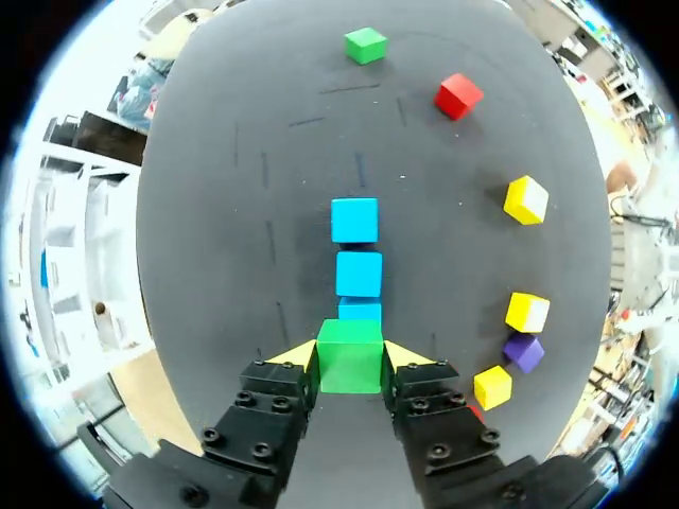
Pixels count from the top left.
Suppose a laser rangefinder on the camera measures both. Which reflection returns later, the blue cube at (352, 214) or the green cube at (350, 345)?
the blue cube
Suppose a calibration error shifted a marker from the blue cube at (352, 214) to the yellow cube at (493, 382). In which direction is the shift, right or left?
right
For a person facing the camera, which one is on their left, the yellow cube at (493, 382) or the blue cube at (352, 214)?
the yellow cube
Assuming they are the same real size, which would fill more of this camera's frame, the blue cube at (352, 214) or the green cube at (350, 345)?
the green cube
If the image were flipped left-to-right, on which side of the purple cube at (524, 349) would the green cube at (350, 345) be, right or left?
right
